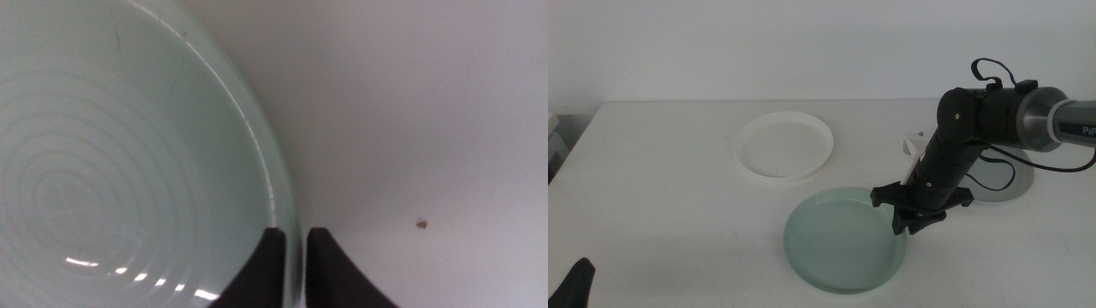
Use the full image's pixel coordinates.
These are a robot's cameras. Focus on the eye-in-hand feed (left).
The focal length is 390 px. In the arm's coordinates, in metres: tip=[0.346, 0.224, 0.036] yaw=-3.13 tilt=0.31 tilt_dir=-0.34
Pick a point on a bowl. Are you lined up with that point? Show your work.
Bowl: pixel (129, 154)
Going straight down, the gripper lands at: (315, 218)
Gap right in the image: about -0.064 m
Gap up in the image: about 0.025 m
Image right, in the arm's axes = (cos(yaw), sin(yaw)) = (cos(-3.13), sin(-3.13)) = (-1.000, -0.012)
Image up, in the arm's axes = (-sin(yaw), cos(yaw)) = (0.012, -1.000)
Move = gap right * image right + gap up * image up = -0.064 * (-1.000, -0.012) + 0.025 * (0.012, -1.000) = (0.064, -0.024) m
Goal = tip + move = (0.346, 0.224) + (0.064, -0.024) = (0.410, 0.200) m
Distance to move = sqrt(0.064^2 + (-0.024)^2) = 0.068 m
Lined up (within 0.02 m)? 0.068 >= 0.02, so no
